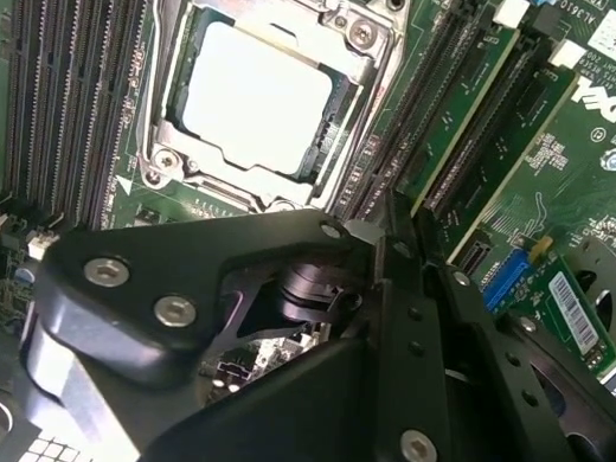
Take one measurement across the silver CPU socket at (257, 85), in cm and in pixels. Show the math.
Physical span ≈ 7.8 cm
Edge pixels: (151, 68), (380, 106)
Span in the image = √((380 - 151)² + (106 - 68)²) = 232 px
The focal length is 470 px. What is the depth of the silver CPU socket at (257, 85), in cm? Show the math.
Distance from the camera = focal length · physical span / span in the image = 470 · 7.8 / 232 = 15.8 cm
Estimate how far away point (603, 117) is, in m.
0.159
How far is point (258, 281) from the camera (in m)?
0.103
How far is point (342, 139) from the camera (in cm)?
16.4
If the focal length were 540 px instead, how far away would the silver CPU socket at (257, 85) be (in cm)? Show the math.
Distance from the camera = focal length · physical span / span in the image = 540 · 7.8 / 232 = 18.2 cm
